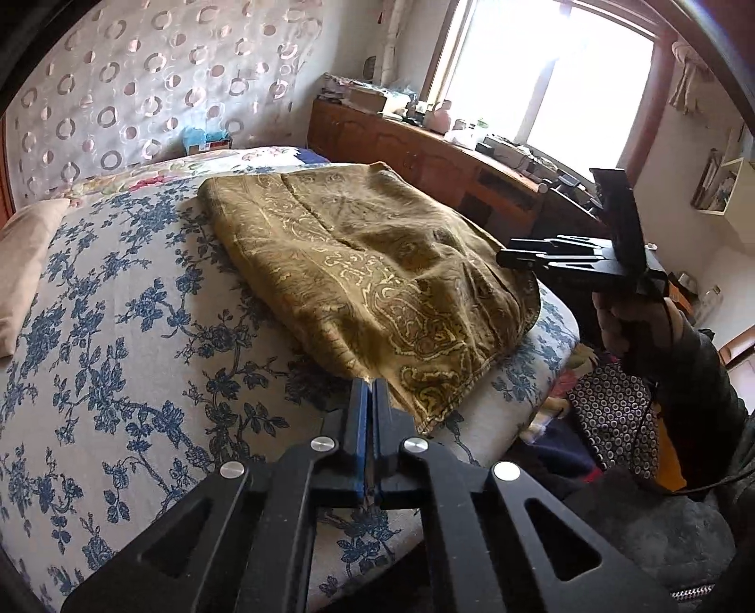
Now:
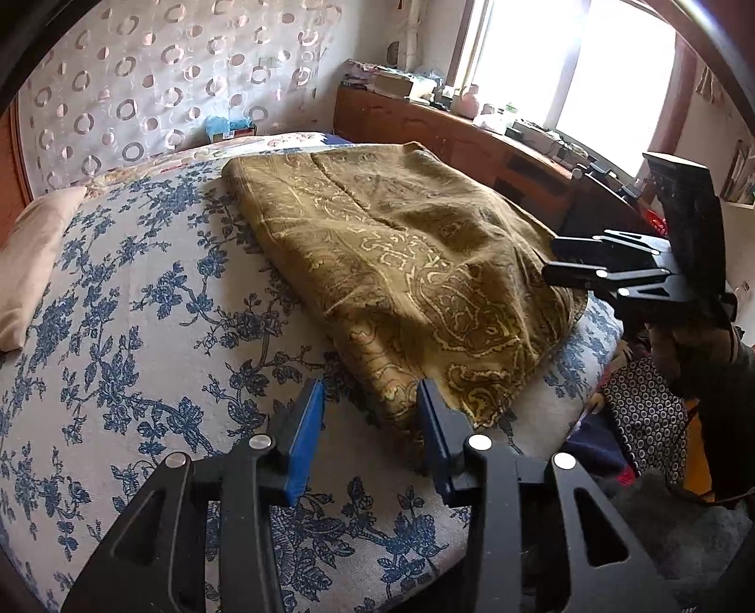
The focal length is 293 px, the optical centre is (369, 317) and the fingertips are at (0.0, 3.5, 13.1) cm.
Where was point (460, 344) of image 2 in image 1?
[411, 349]
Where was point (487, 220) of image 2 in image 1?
[440, 241]
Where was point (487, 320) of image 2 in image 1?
[435, 328]
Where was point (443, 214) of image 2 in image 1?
[400, 235]
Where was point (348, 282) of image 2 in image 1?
[313, 289]
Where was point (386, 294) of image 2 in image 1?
[346, 302]
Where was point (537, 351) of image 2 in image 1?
[482, 356]
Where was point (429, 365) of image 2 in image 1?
[384, 366]
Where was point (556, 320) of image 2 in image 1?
[502, 329]
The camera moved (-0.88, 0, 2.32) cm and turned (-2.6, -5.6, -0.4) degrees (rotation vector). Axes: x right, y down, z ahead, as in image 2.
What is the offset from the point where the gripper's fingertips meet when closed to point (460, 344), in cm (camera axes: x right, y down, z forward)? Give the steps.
Match in image 1: (411, 349)
Lens distortion: too large to triangulate
Estimated depth ≈ 14.8 cm
Right of the camera ≈ 4.8 cm
Down from the camera ≈ 1.4 cm
Offset = (right, down, depth) - fingertips = (4.8, 1.4, 14.8) - (0.0, 3.5, 13.1) = (4.8, -2.1, 1.7) cm
Would closing now pinch that exact spot? no
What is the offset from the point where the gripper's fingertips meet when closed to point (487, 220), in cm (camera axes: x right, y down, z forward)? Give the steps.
Match in image 1: (440, 241)
Lens distortion: too large to triangulate
Estimated depth ≈ 22.1 cm
Right of the camera ≈ 9.9 cm
Down from the camera ≈ -8.1 cm
Offset = (right, down, depth) - fingertips = (9.9, -8.1, 22.1) - (0.0, 3.5, 13.1) = (9.9, -11.6, 9.0) cm
Would closing now pinch that exact spot? no
